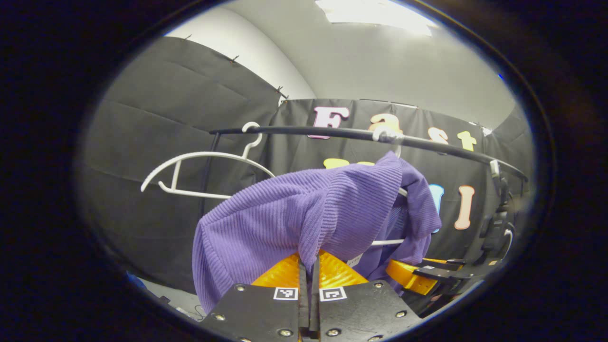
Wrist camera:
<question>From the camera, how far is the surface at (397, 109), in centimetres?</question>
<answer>Around 92.3 cm.</answer>
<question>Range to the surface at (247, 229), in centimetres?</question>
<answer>Around 13.0 cm.</answer>
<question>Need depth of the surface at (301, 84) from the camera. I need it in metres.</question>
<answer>Around 2.164 m.</answer>
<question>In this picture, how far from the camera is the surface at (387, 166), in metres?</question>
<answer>Around 0.144 m.</answer>
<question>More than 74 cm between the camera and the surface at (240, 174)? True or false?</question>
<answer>True.</answer>
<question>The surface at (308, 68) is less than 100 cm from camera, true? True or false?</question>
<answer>False.</answer>
